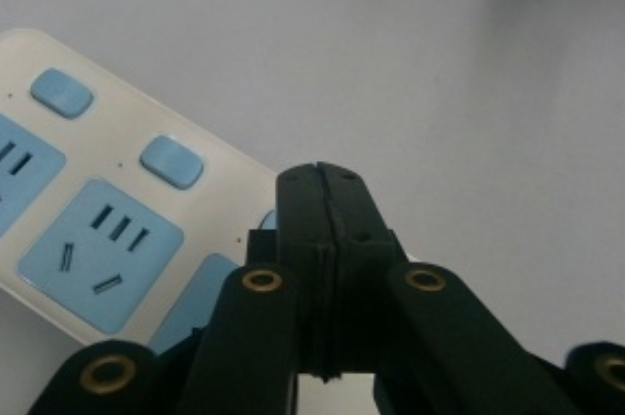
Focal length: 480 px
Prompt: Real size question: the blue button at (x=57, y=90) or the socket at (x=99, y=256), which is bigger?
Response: the socket

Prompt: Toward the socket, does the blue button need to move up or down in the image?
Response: down

